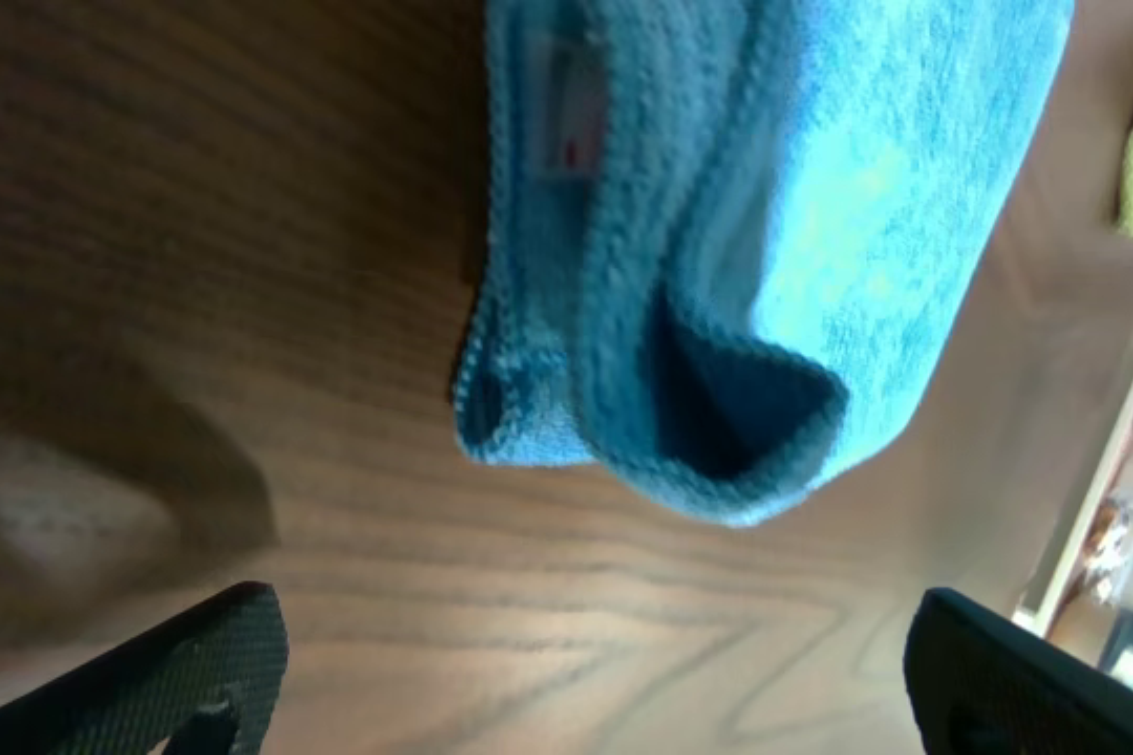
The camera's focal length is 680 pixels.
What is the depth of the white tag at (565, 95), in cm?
9.1
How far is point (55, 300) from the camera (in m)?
0.079
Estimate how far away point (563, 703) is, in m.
0.183
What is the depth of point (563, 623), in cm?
17.1
